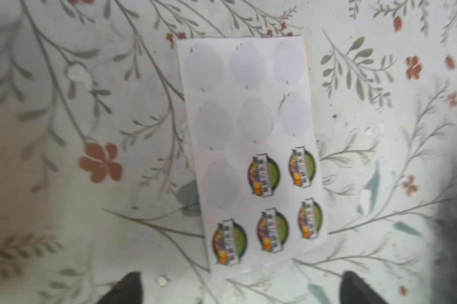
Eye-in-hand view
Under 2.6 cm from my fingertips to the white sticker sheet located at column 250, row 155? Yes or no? no
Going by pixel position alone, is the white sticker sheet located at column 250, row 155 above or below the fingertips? above
